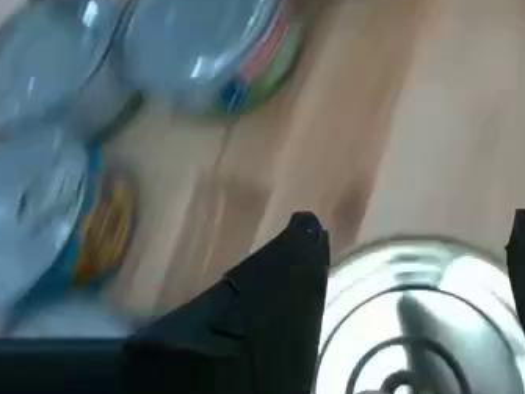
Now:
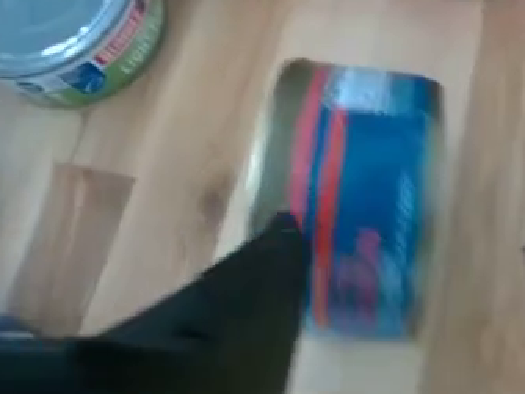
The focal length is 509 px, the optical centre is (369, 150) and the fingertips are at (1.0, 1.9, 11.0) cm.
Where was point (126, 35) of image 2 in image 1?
[267, 52]
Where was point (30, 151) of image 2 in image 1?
[180, 164]
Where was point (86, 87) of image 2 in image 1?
[229, 103]
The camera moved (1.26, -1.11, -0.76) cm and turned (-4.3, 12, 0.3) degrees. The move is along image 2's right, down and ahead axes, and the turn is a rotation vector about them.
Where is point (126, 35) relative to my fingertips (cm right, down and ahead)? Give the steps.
Match in image 1: (267, 52)
Lens distortion: small
Corrected for the turn = (267, 52) rotated by (4.3, -12, -0.3) degrees = (146, 4)
Parallax in y = 4 − 35 = -31 px
Pixels from centre = 4 − 150 = -146 px
Depth = (focal length × move down − pixels from centre × move ahead) / parallax = (509 × (-1.11) − (-146) × (-0.76)) / (-31) = (-564.99 − 110.96) / (-31) = -675.95 / (-31) = 21.8 cm
Right of the camera = (x − centre x) × depth / focal length = (126 − 369) × 21.8 / 509 = -10.4 cm
Down from the camera = (y − centre y) × depth / focal length = (35 − 150) × 21.8 / 509 = -4.9 cm
From the fingertips = (right, down, depth) − fingertips = (-10.4, -4.9, 21.8) − (1.0, 1.9, 11.0) = (-11.4, -6.8, 10.8) cm
If I closed now, would that point be between the fingertips? no
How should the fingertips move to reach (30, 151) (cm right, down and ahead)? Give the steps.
Match in image 1: (180, 164)
Lens distortion: small
Corrected for the turn = (180, 164) rotated by (4.3, -12, -0.3) degrees = (46, 126)
Parallax in y = 126 − 151 = -25 px
Pixels from centre = 126 − 150 = -24 px
Depth = (focal length × move down − pixels from centre × move ahead) / parallax = (509 × (-1.11) − (-24) × (-0.76)) / (-25) = (-564.99 − 18.24) / (-25) = -583.23 / (-25) = 23.3 cm
Right of the camera ≈ -15.7 cm
Down from the camera ≈ 0.0 cm
From the fingertips = (right, down, depth) − fingertips = (-15.7, 0.0, 23.3) − (1.0, 1.9, 11.0) = (-16.7, -1.9, 12.3) cm
If I closed now, would that point be between the fingertips? no
